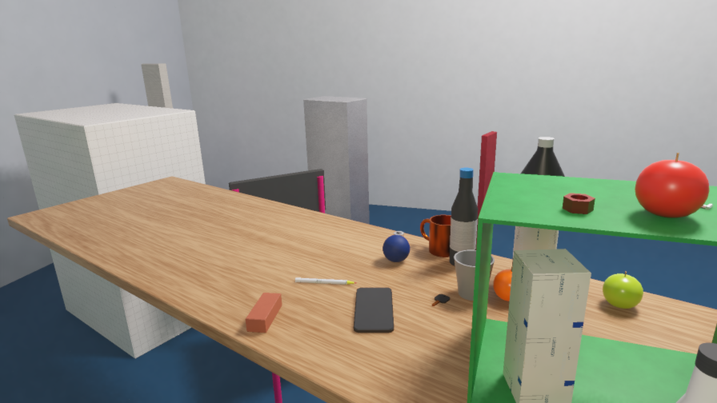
- lens-to-mug located at 438,234 distance (cm): 111.2
- the box located at 545,325–the nut located at 578,203 distance (cm): 16.7
- the spot at 500,301 range from camera (cm): 92.7
- closer to camera (the bottle located at 463,216 vs the box located at 545,325): box
- Euclidean the bottle located at 463,216–the mug located at 438,234 (cm): 10.5
- nearer to lens (the spot at 656,367 / the nut located at 578,203): nut located at 578,203
- lens-to-spot at 18,120 distance (cm): 220.5
